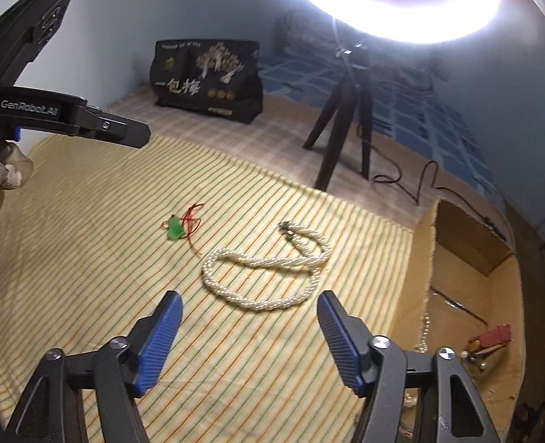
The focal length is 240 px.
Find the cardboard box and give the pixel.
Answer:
(464, 268)

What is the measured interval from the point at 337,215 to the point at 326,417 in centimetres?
21.8

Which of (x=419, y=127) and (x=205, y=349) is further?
(x=419, y=127)

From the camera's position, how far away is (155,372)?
67 millimetres

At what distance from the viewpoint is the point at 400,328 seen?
0.182m

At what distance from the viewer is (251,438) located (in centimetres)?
13.2

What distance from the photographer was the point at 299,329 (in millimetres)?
196

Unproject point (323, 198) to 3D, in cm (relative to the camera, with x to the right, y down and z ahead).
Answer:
(6.4, -2.9, 29.8)

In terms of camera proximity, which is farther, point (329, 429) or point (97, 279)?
point (97, 279)

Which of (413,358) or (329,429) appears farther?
(329,429)

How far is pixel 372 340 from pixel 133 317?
0.196m

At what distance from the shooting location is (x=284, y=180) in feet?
1.017

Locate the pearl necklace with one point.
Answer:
(266, 270)

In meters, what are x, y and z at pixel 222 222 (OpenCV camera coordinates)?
(-0.054, 0.001, 0.261)

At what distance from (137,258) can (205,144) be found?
20.9cm

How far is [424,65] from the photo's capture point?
0.687 metres

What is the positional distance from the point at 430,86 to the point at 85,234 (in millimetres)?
1184

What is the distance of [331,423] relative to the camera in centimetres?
14.4

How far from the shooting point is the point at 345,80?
246 mm
